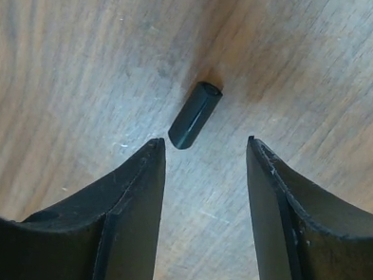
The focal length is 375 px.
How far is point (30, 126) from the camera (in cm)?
18.2
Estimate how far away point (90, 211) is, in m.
0.079
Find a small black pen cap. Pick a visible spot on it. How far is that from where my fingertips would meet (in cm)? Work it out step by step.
Where the fingertips would meet: pixel (204, 147), depth ≈ 14.9 cm
Small black pen cap: pixel (196, 114), depth ≈ 16.1 cm
Ahead = object depth - fingertip depth = 16.1 - 14.9 = 1.2 cm
Right of the fingertips ≈ -0.4 cm
Down from the fingertips ≈ -1.3 cm
Total distance = √(ahead² + right² + down²) = √(1.2² + (-0.4)² + (-1.3)²) = 1.8 cm
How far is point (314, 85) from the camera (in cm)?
16.0
